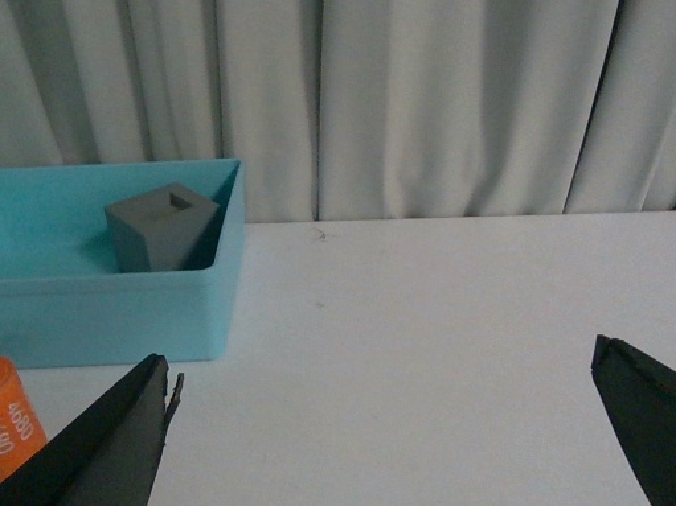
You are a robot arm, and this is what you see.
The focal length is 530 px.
### What's the straight distance from the point at (159, 433) over to the point at (311, 362)?
(A) 80.2 cm
(B) 40.3 cm
B

### What's the straight distance from the point at (44, 107) over to the point at (330, 476)?
(A) 9.0 cm
(B) 16.3 cm
(C) 53.5 cm
(D) 29.5 cm
C

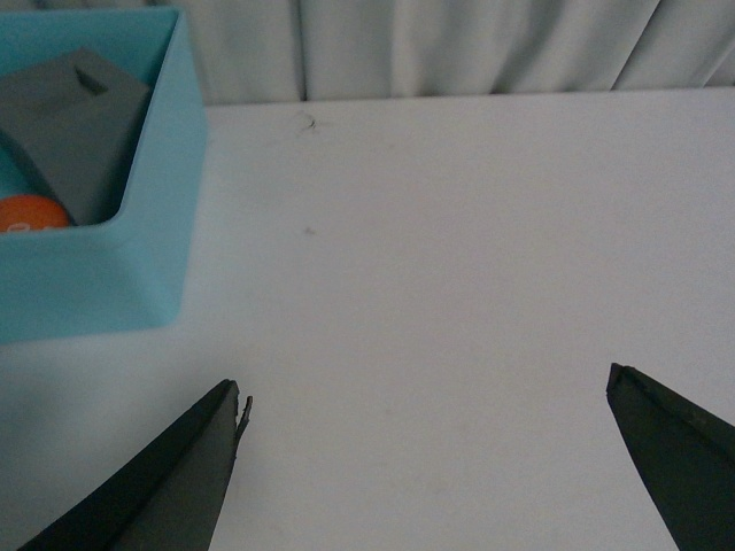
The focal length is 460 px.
### What's the straight distance from the point at (552, 474) over to the point at (672, 93)?
(A) 130.1 cm
(B) 51.3 cm
(C) 81.7 cm
(D) 32.2 cm
B

### What's the straight distance from the point at (121, 257) over to the point at (335, 385)?
(A) 8.9 cm
(B) 14.9 cm
B

